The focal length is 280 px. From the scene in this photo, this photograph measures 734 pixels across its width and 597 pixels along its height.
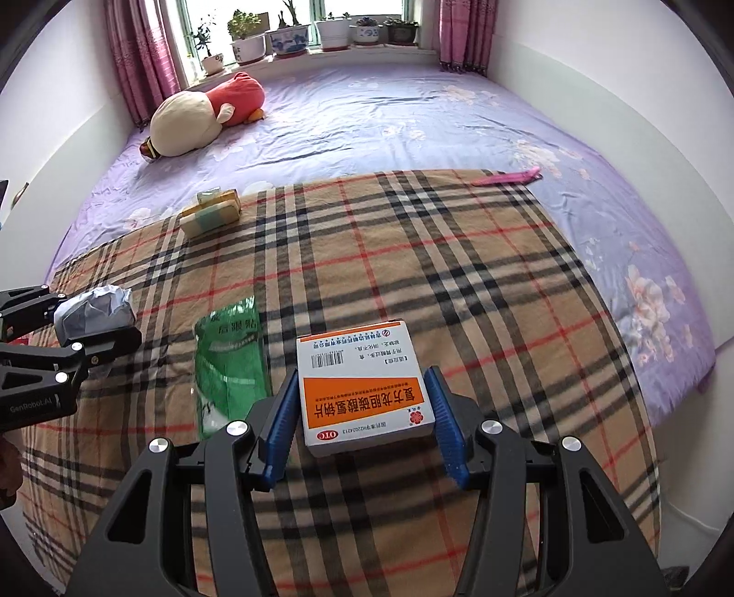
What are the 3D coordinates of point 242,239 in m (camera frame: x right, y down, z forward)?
(-0.090, -0.046, 0.188)

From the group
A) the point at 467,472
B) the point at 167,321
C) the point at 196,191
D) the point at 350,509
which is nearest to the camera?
the point at 467,472

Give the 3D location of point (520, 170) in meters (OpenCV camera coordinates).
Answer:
(0.444, -0.380, 0.659)

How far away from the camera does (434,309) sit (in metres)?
0.15

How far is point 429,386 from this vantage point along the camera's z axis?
4.16 inches

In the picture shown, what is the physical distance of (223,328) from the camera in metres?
0.14

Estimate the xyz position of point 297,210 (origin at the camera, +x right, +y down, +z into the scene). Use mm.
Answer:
(-52, -69, 202)

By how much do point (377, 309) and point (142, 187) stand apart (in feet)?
3.47

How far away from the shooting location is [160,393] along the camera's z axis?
0.13 metres

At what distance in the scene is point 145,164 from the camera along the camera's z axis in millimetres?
798

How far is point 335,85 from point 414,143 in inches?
28.22

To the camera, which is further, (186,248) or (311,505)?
(186,248)

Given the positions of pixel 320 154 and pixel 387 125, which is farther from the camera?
pixel 387 125

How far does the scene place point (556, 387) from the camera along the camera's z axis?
120mm

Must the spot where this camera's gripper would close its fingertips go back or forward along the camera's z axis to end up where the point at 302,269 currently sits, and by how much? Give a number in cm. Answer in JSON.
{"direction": "forward", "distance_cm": 4.0}

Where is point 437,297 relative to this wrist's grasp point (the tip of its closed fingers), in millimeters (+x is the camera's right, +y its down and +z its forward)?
(39, -39, 25)

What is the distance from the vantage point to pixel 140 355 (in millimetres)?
138

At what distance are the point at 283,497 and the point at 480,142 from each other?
0.98 metres

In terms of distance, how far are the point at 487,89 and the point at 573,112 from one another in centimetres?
50.3

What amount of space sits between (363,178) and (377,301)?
0.402 feet

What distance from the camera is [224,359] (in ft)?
0.42

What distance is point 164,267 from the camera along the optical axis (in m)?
0.18

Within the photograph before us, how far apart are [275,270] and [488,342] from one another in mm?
132

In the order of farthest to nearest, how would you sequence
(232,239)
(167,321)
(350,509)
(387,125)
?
(387,125), (232,239), (167,321), (350,509)

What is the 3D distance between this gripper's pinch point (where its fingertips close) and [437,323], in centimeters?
4.7

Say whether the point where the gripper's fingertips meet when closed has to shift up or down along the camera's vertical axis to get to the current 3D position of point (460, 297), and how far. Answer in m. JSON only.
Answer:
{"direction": "up", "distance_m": 0.039}
